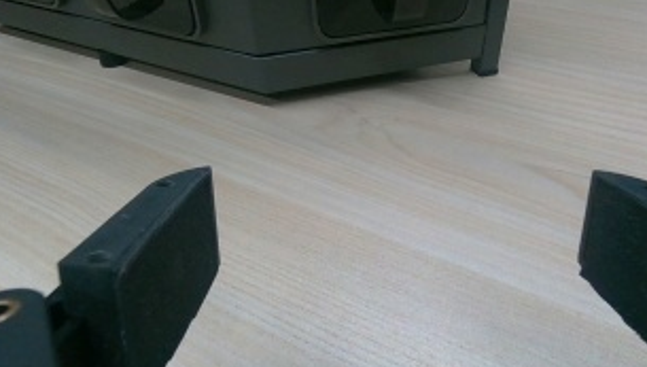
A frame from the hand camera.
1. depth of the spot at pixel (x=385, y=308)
approx. 10.6 centimetres
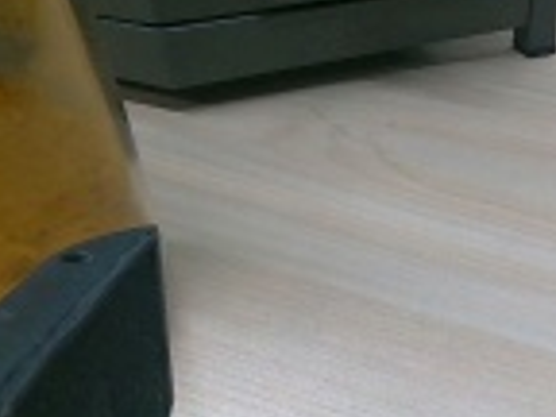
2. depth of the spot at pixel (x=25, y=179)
approx. 11.1 centimetres
